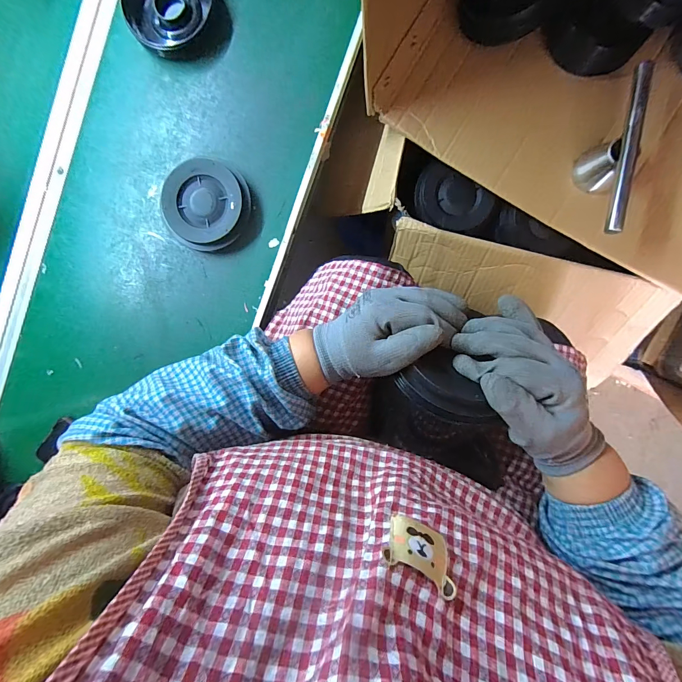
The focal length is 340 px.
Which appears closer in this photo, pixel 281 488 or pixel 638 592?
pixel 281 488

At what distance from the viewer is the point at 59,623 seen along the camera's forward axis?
0.517ft

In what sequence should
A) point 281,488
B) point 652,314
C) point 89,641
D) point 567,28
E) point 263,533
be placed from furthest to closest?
point 652,314
point 567,28
point 281,488
point 263,533
point 89,641

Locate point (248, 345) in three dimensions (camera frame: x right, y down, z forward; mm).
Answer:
(-85, 4, 314)

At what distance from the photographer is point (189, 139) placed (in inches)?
18.96

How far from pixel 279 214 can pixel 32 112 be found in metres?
0.38

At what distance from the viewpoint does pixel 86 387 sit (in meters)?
0.51

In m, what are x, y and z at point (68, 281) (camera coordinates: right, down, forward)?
(-0.396, -0.086, 0.499)

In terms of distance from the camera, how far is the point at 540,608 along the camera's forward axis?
0.662ft

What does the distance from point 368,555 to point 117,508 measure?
15.8cm

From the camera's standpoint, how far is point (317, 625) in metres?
0.17

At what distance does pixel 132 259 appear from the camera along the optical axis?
0.49 meters

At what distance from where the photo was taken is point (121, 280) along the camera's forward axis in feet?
1.61

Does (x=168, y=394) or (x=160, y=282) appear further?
(x=160, y=282)

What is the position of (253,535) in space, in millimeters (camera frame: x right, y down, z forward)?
(-52, 115, 203)

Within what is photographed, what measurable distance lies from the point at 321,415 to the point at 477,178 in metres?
0.39

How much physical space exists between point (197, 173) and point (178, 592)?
464 millimetres

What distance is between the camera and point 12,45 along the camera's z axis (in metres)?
0.49

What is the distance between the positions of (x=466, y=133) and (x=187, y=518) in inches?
21.92

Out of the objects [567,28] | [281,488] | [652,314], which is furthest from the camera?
[652,314]

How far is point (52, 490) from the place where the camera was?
0.23 meters

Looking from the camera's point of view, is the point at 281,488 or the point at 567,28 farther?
the point at 567,28

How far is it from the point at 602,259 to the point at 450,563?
1.540 ft
